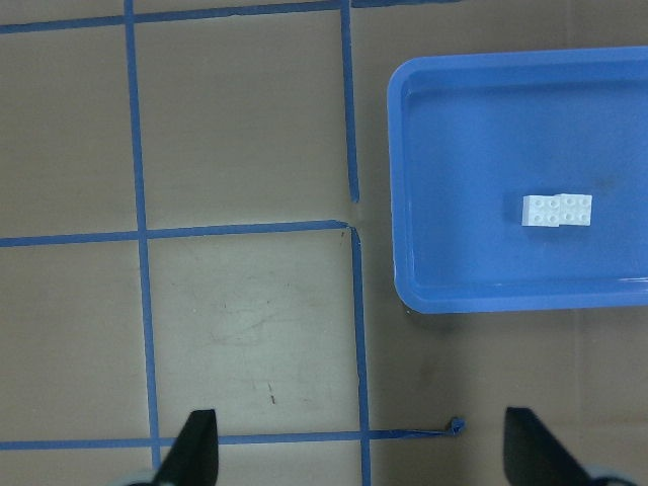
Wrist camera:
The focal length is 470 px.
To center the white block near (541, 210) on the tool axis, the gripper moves 0.21 metres to the right and 0.06 metres up.
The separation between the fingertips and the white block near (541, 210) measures 0.41 metres.
